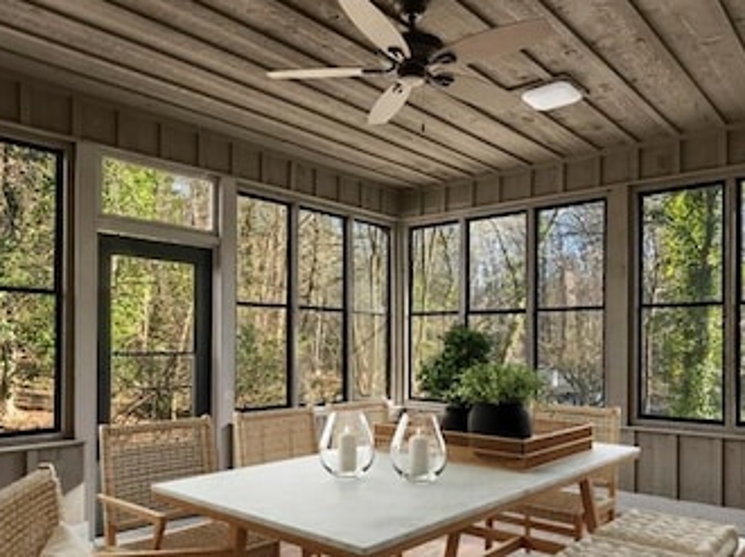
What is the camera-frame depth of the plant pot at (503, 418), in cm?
277.1
